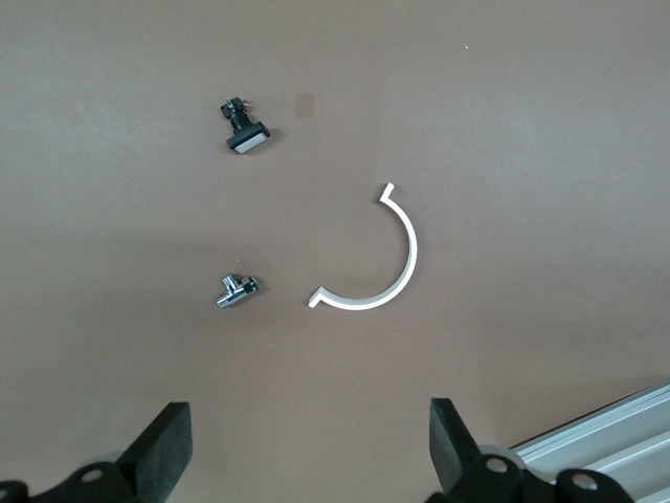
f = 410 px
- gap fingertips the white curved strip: 388 mm
